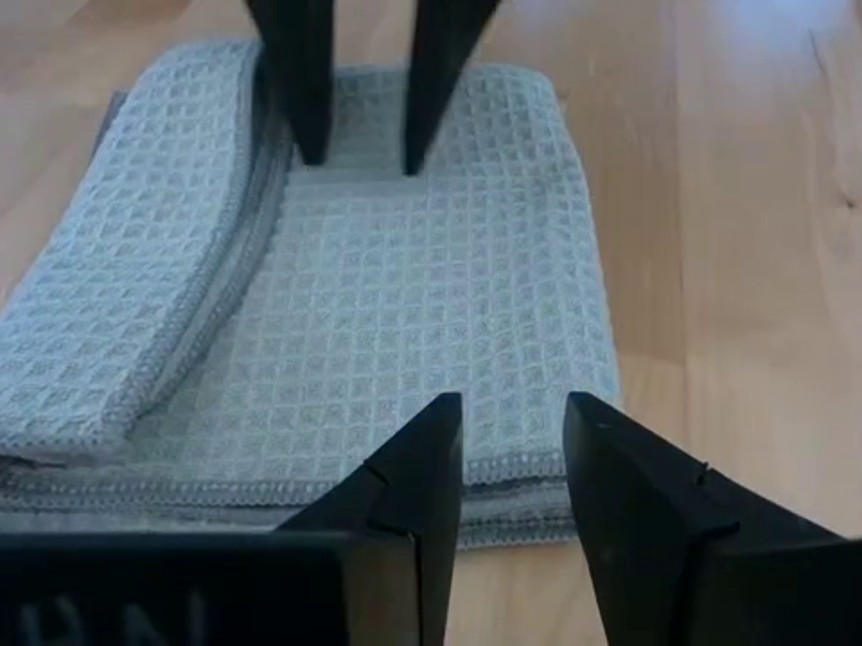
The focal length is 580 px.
Question: In this image, how far are the gripper's fingertips from the light grey waffle-weave towel at (363, 305)?
Answer: 0.084 m.

